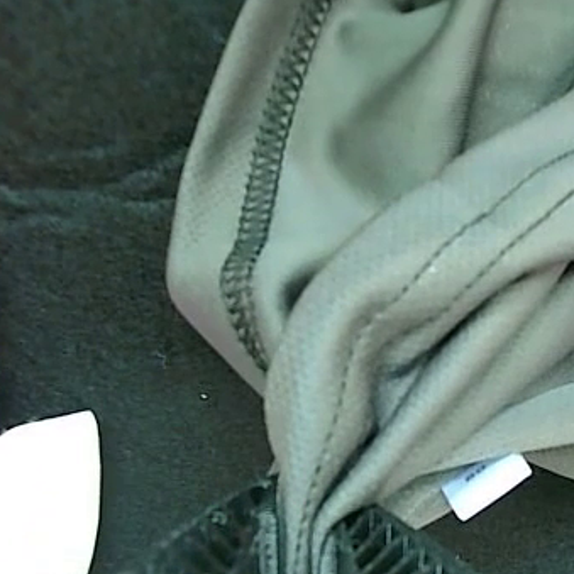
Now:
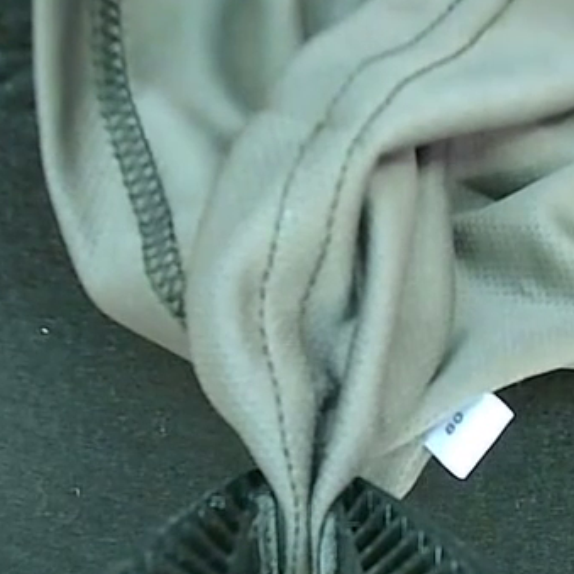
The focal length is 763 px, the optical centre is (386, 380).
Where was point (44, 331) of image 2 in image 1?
[203, 396]
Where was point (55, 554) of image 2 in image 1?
out of view
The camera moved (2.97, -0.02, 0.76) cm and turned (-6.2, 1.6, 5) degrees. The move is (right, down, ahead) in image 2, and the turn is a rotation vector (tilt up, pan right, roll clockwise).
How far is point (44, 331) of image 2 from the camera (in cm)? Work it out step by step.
In image 1: (203, 396)
Lens distortion: small
Corrected for the turn = (203, 396) rotated by (6.2, -1.6, -5) degrees = (178, 330)
Shift in x = 178 - 44 = 134 px
Pixels from centre = 178 - 386 = -208 px
Depth = (focal length * move right - pixels from centre * move ahead) / shift = (763 * 2.97 - (-208) * 0.76) / 134 = (2266.11 - (-158.08)) / 134 = 2424.19 / 134 = 18.1 cm
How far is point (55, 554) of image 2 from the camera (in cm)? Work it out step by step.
In image 1: out of view, so can't triangulate
Depth by eye: about 20.4 cm
